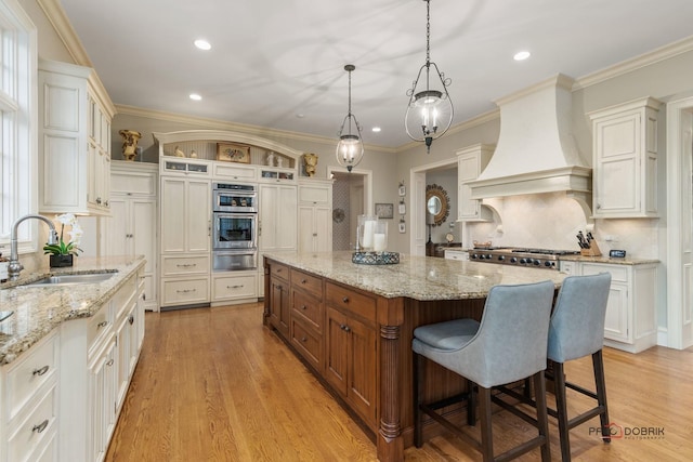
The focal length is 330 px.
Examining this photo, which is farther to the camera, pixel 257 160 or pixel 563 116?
pixel 257 160

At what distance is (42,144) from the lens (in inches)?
93.9

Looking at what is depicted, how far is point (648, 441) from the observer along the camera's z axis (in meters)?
1.82

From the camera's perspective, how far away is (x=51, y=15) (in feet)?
8.55

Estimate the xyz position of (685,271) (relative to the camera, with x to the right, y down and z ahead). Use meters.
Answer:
(3.30, 0.39, 3.24)

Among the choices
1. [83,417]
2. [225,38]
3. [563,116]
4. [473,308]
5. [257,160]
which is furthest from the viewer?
[257,160]

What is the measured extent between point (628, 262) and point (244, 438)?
3.52 m

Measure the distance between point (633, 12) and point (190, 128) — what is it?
534 cm

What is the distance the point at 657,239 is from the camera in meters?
3.30

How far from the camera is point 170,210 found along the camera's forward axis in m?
4.62

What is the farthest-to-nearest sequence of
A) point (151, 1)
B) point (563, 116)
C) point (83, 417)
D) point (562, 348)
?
point (563, 116) → point (151, 1) → point (562, 348) → point (83, 417)

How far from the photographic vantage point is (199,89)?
411 centimetres

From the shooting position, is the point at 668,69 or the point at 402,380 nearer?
the point at 402,380

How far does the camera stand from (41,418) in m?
1.06

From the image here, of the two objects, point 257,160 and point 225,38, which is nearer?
point 225,38

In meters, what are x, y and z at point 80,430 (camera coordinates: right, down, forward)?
(-0.97, 0.73, 1.22)

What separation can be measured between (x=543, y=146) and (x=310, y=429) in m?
3.77

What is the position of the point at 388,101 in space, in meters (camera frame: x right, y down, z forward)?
(0.57, -1.76, 4.52)

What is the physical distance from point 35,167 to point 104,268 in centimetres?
81

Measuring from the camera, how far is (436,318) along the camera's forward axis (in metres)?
1.89

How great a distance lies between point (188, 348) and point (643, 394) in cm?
370

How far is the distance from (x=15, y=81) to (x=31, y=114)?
201 millimetres

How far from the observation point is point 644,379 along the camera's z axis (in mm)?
2574
